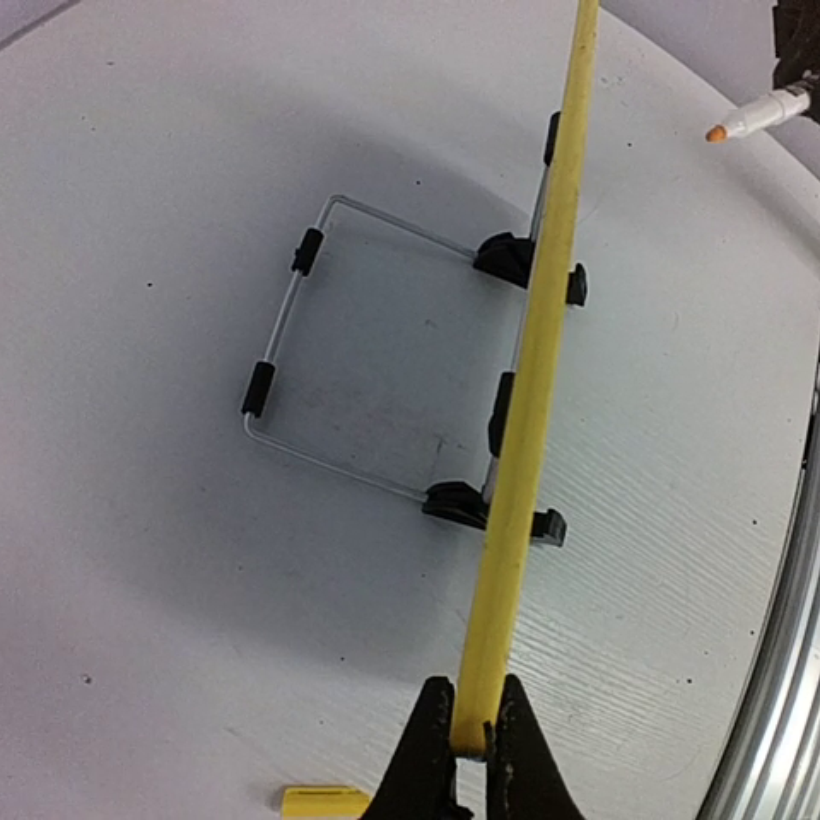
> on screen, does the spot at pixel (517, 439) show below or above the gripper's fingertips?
above
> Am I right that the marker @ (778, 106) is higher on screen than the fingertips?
yes
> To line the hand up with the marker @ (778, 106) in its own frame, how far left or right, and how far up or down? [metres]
right 0.089 m, then up 0.105 m
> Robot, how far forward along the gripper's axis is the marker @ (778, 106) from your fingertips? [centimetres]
approximately 10.3 cm
